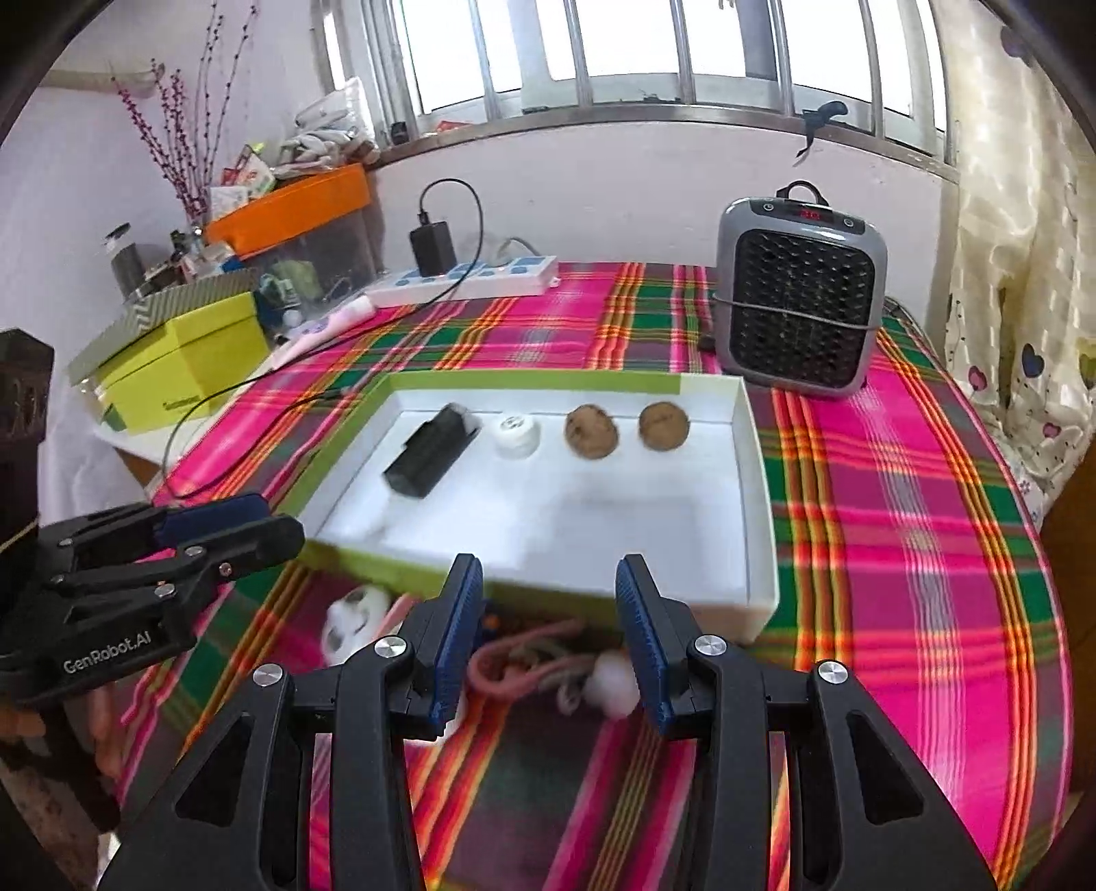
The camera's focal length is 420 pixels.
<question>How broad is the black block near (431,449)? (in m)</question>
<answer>Maybe 0.032 m.</answer>
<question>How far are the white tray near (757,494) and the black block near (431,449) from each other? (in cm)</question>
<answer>Just about 17.9 cm.</answer>
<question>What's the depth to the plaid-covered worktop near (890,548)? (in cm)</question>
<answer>Depth: 16.4 cm.</answer>
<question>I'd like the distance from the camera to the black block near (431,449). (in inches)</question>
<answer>I'd say 9.6 in.</answer>
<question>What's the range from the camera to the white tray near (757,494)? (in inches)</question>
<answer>6.9 in.</answer>
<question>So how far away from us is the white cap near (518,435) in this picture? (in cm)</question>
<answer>It's 24.1 cm away.</answer>
